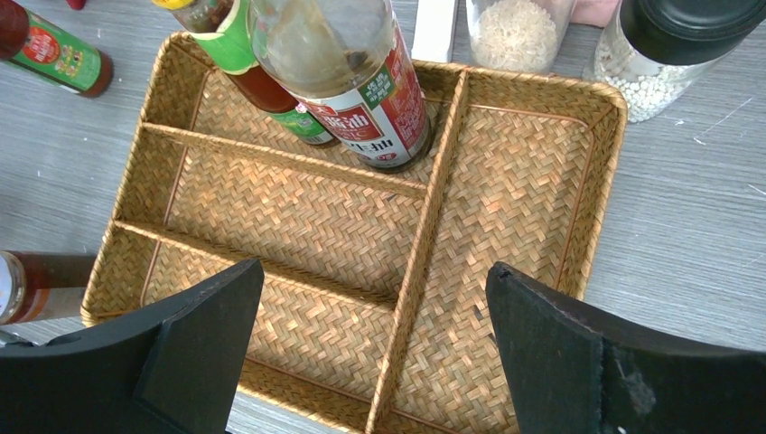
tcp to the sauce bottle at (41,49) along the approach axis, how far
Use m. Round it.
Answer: 0.26
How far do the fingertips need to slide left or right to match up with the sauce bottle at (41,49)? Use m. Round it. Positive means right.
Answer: -0.30
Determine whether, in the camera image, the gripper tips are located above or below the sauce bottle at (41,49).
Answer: Below.
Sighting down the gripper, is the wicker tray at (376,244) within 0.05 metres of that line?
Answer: No.
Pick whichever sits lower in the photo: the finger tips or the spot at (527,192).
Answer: The finger tips.
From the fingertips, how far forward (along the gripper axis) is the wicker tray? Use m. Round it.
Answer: 0.11
